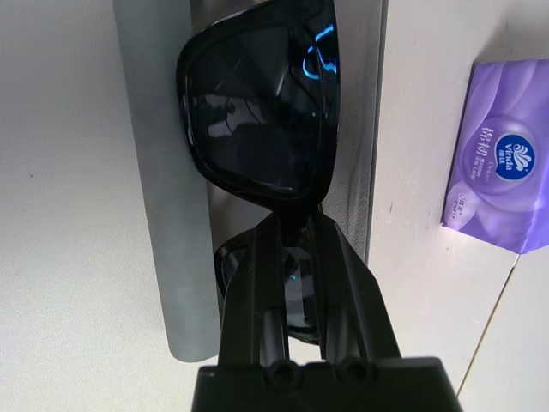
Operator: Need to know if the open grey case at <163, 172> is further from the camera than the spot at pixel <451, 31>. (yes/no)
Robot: no
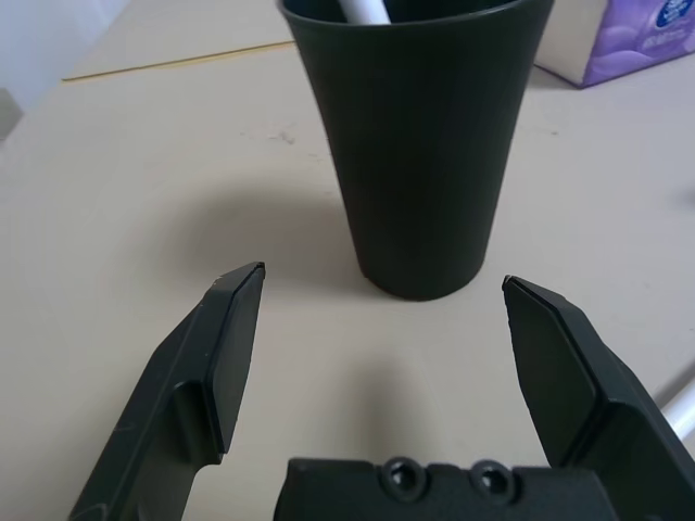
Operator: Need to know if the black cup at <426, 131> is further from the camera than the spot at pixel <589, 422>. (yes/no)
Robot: yes
